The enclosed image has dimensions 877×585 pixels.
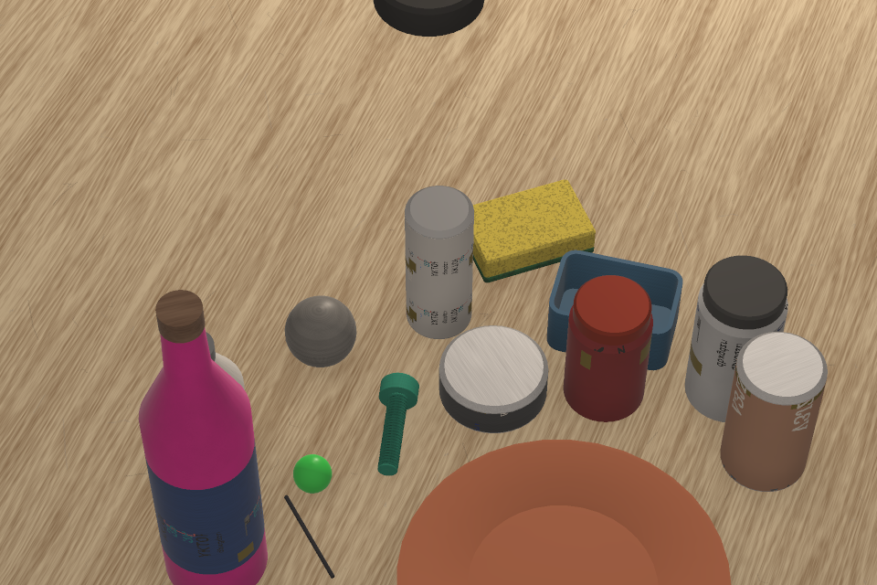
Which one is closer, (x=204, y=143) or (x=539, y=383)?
(x=539, y=383)

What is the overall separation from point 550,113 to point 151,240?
1.207ft

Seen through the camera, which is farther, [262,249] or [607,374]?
[262,249]

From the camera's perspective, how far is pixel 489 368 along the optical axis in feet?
5.440

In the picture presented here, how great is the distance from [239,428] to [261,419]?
0.239 meters

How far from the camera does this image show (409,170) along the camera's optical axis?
1.833m

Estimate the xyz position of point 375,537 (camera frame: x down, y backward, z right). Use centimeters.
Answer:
(18.4, -160.3, -4.7)

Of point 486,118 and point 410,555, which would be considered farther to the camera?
point 486,118

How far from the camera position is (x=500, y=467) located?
1626 millimetres

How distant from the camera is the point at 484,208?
1.770 meters

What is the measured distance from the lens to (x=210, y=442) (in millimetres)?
1419

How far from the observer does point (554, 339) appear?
1704mm

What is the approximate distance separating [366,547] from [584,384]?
20.7 centimetres

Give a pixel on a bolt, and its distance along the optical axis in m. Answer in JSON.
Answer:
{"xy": [396, 404], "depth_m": 1.653}

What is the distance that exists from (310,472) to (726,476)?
319mm

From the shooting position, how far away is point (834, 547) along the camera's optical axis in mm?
1599

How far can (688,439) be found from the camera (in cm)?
166.0

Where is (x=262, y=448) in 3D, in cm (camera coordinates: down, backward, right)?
(12.0, -165.4, -13.6)

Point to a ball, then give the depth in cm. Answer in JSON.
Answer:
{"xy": [320, 331], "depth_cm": 166.0}
